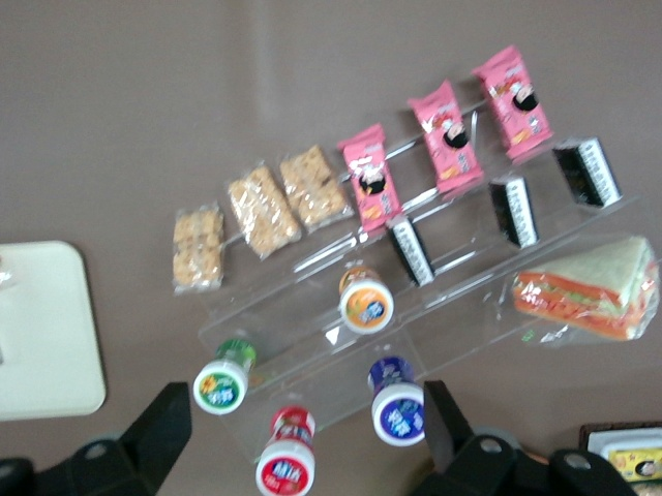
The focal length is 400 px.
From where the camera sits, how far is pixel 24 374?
0.60 m

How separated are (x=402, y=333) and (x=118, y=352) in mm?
429

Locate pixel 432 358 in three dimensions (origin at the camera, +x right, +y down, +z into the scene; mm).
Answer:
(145, 164, 594)

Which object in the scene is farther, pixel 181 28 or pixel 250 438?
pixel 250 438

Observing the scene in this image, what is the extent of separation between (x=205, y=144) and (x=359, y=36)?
25.2cm

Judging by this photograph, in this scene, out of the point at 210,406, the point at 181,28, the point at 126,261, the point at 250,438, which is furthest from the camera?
the point at 250,438

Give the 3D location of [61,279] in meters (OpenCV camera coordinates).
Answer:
(-0.400, 0.045, 0.576)

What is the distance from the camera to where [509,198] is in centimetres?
42.1

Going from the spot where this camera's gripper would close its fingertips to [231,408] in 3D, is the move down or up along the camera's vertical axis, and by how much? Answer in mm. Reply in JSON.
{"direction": "down", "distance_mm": 121}

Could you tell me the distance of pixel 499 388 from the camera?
0.61m

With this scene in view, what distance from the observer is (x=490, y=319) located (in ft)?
1.92

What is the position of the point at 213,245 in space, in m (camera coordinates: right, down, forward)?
(-0.163, -0.004, 0.533)

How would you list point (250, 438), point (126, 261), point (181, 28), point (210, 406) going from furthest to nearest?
point (250, 438), point (126, 261), point (181, 28), point (210, 406)

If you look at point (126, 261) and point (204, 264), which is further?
point (126, 261)

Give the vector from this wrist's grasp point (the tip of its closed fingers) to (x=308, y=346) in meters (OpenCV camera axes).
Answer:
(-0.030, 0.093, 0.440)

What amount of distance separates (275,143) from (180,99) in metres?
0.14

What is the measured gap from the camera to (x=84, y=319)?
1.922ft

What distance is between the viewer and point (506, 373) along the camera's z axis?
0.60 meters

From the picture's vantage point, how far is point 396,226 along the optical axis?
0.42 metres

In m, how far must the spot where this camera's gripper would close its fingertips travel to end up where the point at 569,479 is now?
0.09

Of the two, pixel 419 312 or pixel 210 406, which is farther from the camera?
pixel 419 312

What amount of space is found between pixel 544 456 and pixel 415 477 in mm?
208

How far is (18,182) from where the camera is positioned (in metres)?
0.56

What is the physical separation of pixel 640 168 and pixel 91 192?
30.41 inches

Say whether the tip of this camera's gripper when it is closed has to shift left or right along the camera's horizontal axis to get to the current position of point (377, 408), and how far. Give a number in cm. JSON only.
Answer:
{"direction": "right", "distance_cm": 4.8}

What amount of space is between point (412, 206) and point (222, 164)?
27.0 cm

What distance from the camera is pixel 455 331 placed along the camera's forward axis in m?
0.59
